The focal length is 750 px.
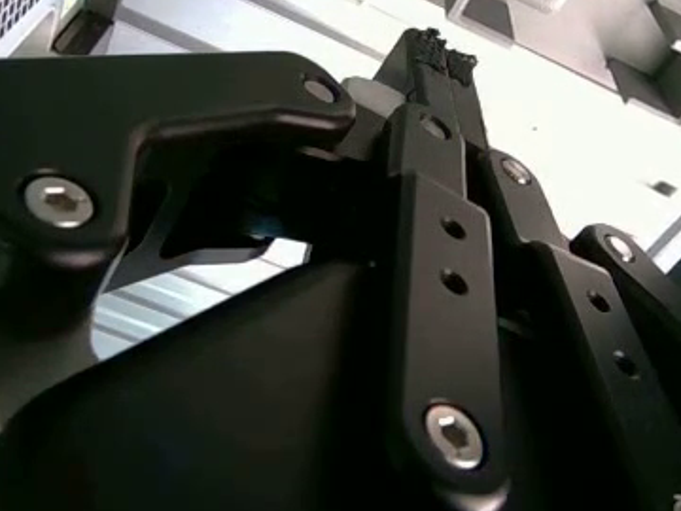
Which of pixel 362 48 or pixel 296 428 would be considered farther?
pixel 362 48

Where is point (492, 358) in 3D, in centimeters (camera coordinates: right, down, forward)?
(1.7, 1.1, 8.3)

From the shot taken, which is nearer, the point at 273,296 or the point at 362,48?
the point at 273,296

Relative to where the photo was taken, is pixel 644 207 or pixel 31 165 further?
pixel 644 207

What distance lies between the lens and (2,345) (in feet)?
0.244

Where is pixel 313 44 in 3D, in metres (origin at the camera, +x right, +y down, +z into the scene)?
(-0.014, -0.107, 0.377)

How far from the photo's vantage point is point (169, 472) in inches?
2.51

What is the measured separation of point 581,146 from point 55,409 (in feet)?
1.254

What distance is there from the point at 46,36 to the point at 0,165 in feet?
0.878

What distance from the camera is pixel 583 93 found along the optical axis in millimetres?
383

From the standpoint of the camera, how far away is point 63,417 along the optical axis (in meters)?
0.063

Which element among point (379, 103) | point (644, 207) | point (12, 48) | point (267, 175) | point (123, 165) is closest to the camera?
point (123, 165)

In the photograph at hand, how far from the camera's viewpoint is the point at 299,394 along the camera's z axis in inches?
3.01

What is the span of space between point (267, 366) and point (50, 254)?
2.4 centimetres

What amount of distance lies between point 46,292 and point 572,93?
0.355 meters

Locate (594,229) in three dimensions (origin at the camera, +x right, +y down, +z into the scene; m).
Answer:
(0.044, -0.004, 0.128)

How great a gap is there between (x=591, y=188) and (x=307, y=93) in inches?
13.44

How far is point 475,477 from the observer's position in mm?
68

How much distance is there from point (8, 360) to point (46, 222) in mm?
14

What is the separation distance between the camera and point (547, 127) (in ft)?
1.306

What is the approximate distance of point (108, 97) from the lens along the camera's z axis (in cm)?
9.2

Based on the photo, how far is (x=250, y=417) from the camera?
7.2 cm

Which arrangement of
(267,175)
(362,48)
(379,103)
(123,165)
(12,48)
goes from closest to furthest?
(123,165)
(267,175)
(379,103)
(12,48)
(362,48)
